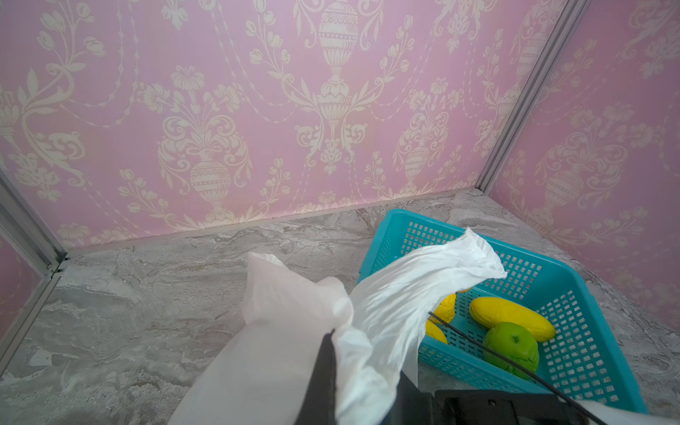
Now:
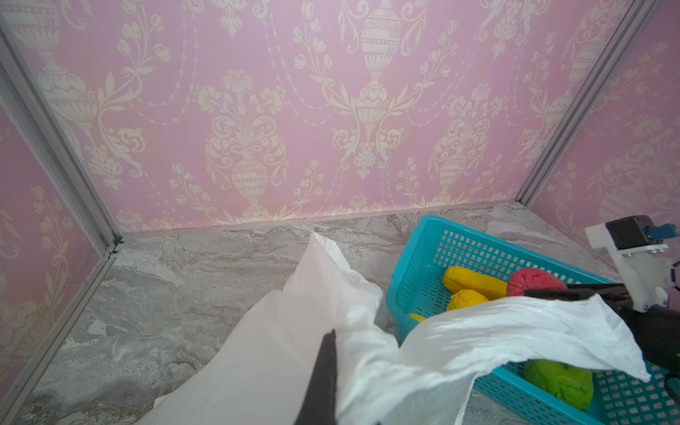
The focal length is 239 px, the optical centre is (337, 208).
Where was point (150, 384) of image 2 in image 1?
[108, 411]
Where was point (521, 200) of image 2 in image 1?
[480, 186]
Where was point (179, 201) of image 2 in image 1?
[132, 209]
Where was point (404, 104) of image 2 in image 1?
[366, 99]
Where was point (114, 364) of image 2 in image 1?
[63, 396]
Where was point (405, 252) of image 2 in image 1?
[372, 247]
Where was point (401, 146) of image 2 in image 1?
[366, 141]
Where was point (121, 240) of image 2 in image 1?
[66, 257]
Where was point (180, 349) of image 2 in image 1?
[141, 369]
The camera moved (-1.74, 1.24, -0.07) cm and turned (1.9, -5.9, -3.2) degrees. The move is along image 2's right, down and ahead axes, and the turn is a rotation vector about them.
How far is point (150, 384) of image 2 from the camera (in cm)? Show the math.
In image 1: (108, 411)
Lens distortion: small, but non-square pixels can throw off triangulation
Depth ≈ 33.2 cm
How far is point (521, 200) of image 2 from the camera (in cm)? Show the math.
In image 1: (480, 186)
Lens distortion: small
With the camera's turn undone = (480, 186) rotated by (-1.9, 5.9, 3.2) degrees = (516, 202)
Shift in x = 516 − 521 = -5 px, too small to triangulate
Depth ≈ 84.8 cm
